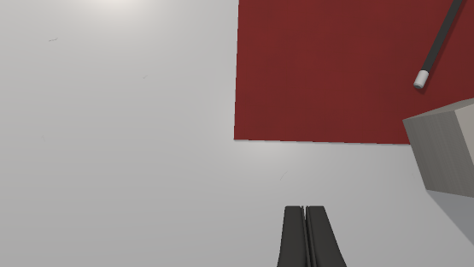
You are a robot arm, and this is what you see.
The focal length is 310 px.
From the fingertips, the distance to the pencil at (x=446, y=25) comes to 216 mm.
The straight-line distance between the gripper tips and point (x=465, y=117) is 134 mm.
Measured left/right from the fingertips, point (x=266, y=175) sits 15 mm to the left.
